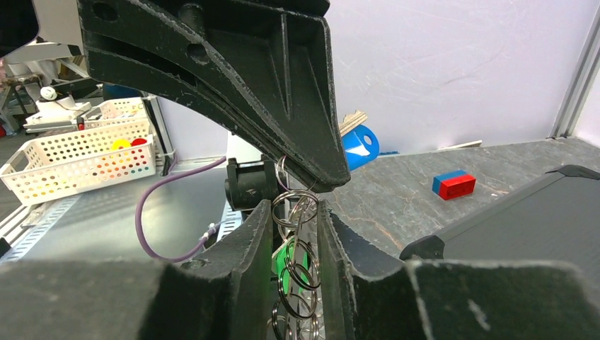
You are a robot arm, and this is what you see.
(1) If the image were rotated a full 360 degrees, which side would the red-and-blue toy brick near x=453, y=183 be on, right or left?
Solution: right
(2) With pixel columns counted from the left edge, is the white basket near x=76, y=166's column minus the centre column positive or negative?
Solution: negative
